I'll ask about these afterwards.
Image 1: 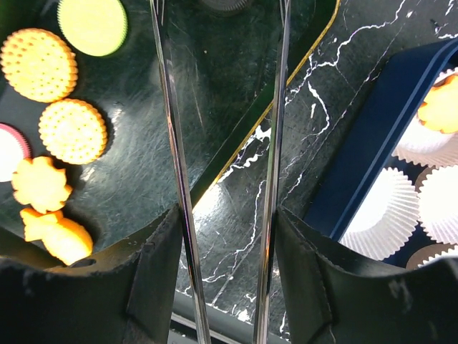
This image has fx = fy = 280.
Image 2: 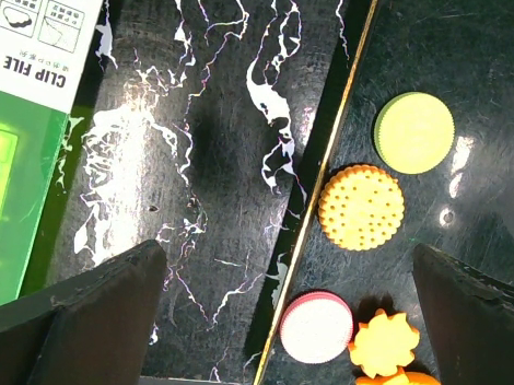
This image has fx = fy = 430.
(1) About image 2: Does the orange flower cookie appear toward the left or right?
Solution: right
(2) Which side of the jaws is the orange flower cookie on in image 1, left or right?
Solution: left
